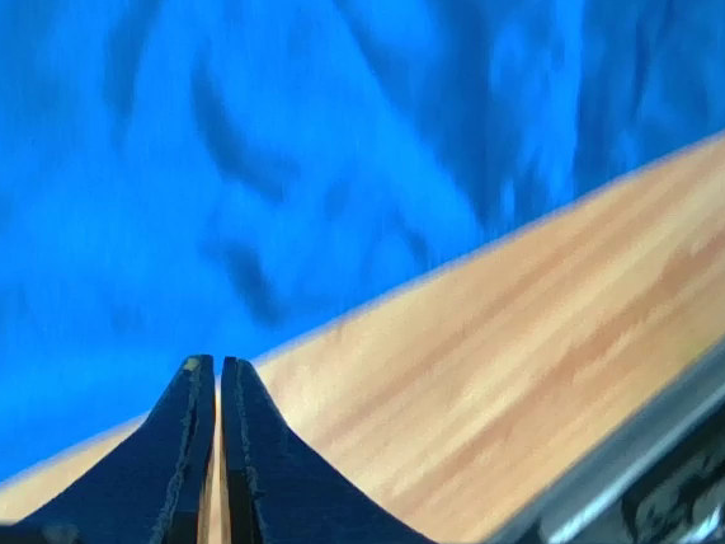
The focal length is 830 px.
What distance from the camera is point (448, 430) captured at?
323 mm

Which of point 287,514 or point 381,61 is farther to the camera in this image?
point 381,61

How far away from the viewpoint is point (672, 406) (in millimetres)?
429

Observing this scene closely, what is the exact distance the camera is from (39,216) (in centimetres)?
18.2

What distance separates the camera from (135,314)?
0.688 feet

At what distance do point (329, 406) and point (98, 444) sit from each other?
0.082m

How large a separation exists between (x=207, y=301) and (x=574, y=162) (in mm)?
141

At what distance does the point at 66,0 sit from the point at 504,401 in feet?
0.768

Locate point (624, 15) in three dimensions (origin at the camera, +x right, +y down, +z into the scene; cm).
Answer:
(8.1, -8.1, 27.8)

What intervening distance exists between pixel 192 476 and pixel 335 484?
0.016 meters

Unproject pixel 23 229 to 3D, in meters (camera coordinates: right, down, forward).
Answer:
(-0.078, -0.010, 0.180)

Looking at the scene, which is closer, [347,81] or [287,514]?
[287,514]

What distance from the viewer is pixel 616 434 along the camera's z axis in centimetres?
41.0

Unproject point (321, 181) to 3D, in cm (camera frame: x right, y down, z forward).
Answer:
(-1.2, -2.5, 22.9)

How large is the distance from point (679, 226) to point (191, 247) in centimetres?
22.5

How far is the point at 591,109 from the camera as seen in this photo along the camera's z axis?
0.946ft

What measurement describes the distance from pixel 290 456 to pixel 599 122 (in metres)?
0.227

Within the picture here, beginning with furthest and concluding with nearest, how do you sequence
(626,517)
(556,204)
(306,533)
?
(626,517) > (556,204) > (306,533)

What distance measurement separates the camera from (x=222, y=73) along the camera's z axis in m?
0.196

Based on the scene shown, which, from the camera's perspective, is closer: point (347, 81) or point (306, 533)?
point (306, 533)

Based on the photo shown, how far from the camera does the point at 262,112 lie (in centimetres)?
20.8

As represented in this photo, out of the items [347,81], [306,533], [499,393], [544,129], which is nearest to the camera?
[306,533]

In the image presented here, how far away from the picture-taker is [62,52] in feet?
0.555
